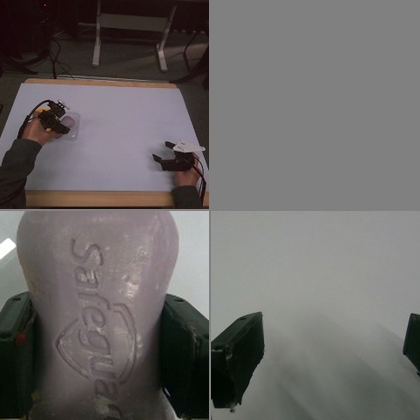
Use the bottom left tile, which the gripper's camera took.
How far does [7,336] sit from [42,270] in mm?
19

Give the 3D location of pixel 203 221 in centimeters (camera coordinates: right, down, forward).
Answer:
(6.5, -6.2, 19.4)

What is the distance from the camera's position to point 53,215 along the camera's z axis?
0.229 feet

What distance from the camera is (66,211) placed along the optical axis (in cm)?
7.0

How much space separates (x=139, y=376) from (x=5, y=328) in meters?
0.04

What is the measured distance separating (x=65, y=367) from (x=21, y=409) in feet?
0.05

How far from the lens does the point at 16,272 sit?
0.17 metres

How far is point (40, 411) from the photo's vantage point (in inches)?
3.02

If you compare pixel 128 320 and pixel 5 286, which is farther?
pixel 5 286

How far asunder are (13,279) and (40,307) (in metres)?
0.11

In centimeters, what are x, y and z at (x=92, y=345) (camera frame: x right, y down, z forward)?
(-0.3, 0.8, 7.3)

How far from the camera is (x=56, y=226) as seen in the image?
0.227ft

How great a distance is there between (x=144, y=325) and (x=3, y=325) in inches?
1.50

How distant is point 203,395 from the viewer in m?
0.08

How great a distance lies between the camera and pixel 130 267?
73 millimetres

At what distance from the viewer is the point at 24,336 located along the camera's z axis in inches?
2.87

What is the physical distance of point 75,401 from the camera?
7.4 centimetres

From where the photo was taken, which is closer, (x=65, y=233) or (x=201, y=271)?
(x=65, y=233)

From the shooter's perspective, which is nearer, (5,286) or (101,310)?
(101,310)

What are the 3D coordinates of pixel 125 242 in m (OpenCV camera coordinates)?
(0.005, -0.018, 0.071)
